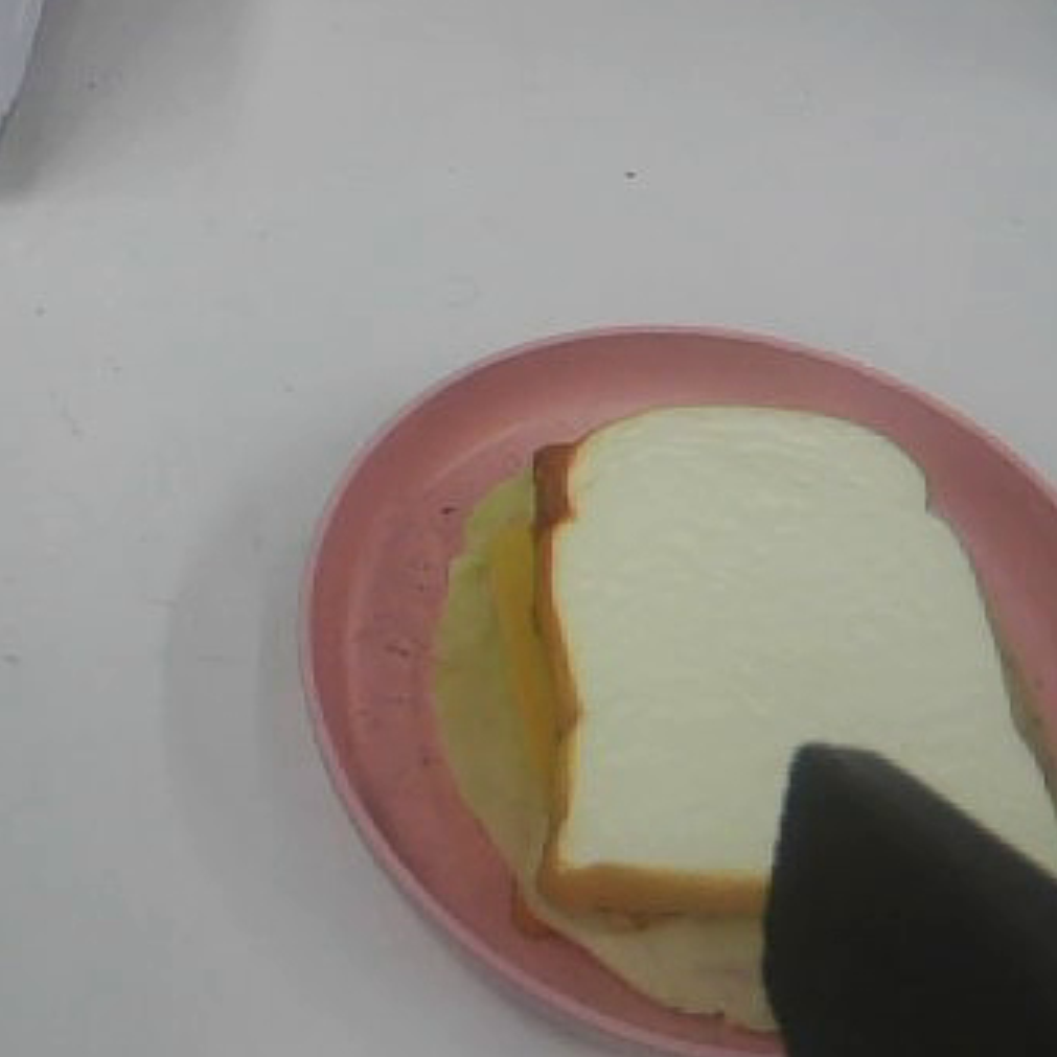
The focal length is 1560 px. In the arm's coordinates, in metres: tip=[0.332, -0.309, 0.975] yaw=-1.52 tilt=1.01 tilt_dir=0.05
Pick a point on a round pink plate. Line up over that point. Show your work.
Round pink plate: at (387, 550)
Going straight down, the gripper lands: below the picture
Error right in the picture ≈ 0.027 m
Error up in the picture ≈ 0.189 m
Picture right, in the arm's axes = (cos(yaw), sin(yaw)) = (cos(-1.52), sin(-1.52)) = (0.051, -0.999)
Picture up, in the arm's axes = (-sin(yaw), cos(yaw)) = (0.999, 0.051)
Move = error right × picture right + error up × picture up = 0.027 × (0.051, -0.999) + 0.189 × (0.999, 0.051) = (0.190, -0.017) m
Target = tip + move = (0.332, -0.309) + (0.190, -0.017) = (0.522, -0.326) m
Length of the move = √(0.190² + (-0.017)²) = 0.191 m
Lined up already (within 0.02 m)? 0.191 ≥ 0.02, so no
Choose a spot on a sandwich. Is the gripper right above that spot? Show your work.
Sandwich: at (732, 644)
Going straight down, the gripper lands: below the picture
Error right in the picture ≈ 0.101 m
Error up in the picture ≈ 0.133 m
Picture right, in the arm's axes = (cos(yaw), sin(yaw)) = (cos(-1.52), sin(-1.52)) = (0.051, -0.999)
Picture up, in the arm's axes = (-sin(yaw), cos(yaw)) = (0.999, 0.051)
Move = error right × picture right + error up × picture up = 0.101 × (0.051, -0.999) + 0.133 × (0.999, 0.051) = (0.138, -0.094) m
Target = tip + move = (0.332, -0.309) + (0.138, -0.094) = (0.470, -0.403) m
Length of the move = √(0.138² + (-0.094)²) = 0.167 m
Lined up (within 0.02 m)? 0.167 ≥ 0.02, so no
